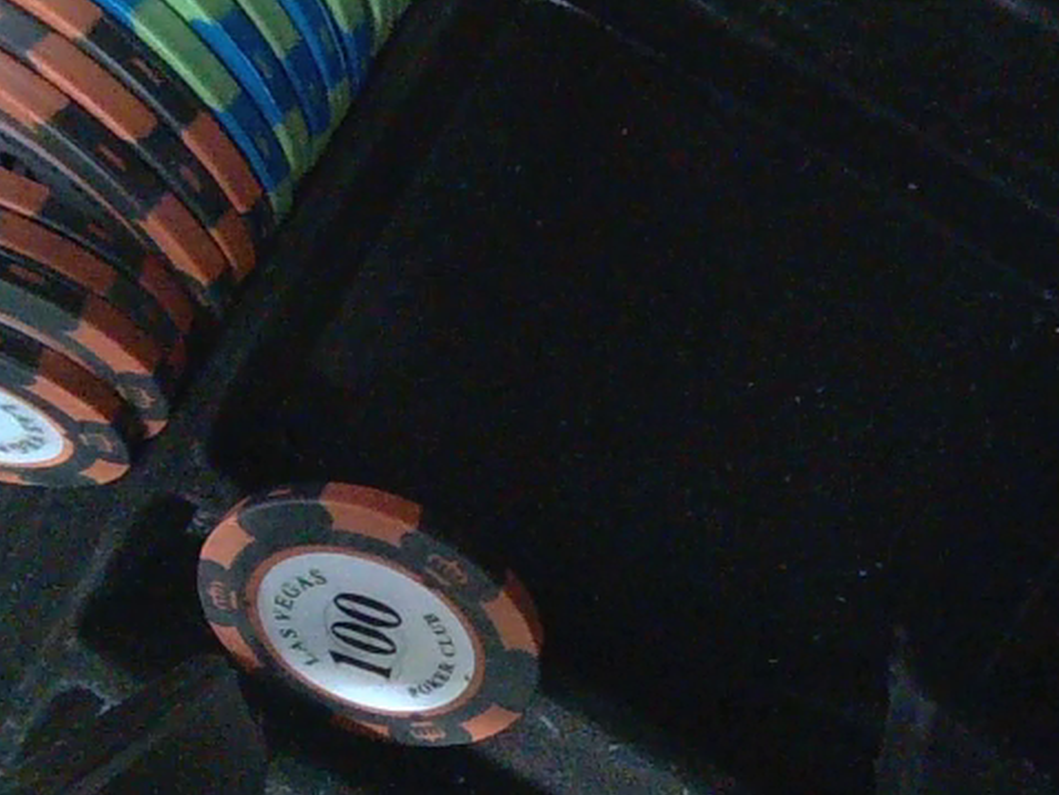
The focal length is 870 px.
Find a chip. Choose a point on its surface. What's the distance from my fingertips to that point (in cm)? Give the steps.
Where the fingertips would meet: pixel (566, 702), depth ≈ 9.5 cm
Chip: pixel (331, 590), depth ≈ 9.4 cm
Forward = object depth - fingertip depth = 9.4 - 9.5 = -0.1 cm
Right of the fingertips ≈ -2.6 cm
Down from the fingertips ≈ -1.3 cm
Distance = sqrt(forward^2 + right^2 + down^2) = sqrt((-0.1)^2 + (-2.6)^2 + (-1.3)^2) = 2.9 cm
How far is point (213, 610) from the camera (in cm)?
10.0
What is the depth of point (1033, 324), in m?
0.103
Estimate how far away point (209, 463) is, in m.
0.100
